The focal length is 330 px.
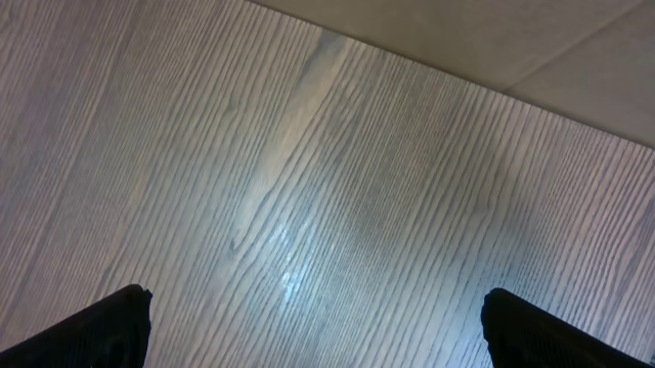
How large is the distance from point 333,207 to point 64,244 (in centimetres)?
30.2

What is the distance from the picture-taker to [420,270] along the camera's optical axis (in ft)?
1.118

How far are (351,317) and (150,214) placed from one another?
0.243 m

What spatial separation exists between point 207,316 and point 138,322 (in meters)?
0.294

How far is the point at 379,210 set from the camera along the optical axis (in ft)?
1.138

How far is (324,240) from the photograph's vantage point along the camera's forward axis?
0.349 metres

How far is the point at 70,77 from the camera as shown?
377 mm

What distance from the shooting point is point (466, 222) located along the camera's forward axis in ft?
1.117

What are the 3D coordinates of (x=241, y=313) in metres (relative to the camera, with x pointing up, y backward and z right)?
(-0.138, -0.350, -0.088)

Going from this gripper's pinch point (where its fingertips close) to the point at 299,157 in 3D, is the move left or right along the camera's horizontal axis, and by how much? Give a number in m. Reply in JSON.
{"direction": "left", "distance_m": 0.027}

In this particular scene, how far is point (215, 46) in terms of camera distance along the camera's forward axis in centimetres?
36.8

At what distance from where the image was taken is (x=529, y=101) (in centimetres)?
34.0

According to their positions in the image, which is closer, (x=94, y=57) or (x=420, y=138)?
(x=420, y=138)

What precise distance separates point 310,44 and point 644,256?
403 mm

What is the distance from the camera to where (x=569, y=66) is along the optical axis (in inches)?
10.29

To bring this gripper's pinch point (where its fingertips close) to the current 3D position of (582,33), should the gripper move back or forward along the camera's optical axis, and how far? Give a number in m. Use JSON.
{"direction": "forward", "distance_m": 0.124}

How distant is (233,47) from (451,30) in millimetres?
227

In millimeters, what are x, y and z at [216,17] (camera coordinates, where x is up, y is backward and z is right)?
(185, -370, -121)

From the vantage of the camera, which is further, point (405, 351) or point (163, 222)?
point (163, 222)

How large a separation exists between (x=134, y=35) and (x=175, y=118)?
110 mm

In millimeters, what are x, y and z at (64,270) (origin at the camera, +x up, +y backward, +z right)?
(-98, -365, -288)

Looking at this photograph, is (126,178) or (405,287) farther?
(126,178)

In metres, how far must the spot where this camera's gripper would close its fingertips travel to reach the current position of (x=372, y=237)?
0.257

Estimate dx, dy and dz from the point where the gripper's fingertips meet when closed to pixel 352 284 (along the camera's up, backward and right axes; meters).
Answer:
(-0.071, -0.250, 0.029)

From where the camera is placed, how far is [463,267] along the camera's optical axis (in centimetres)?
33.8
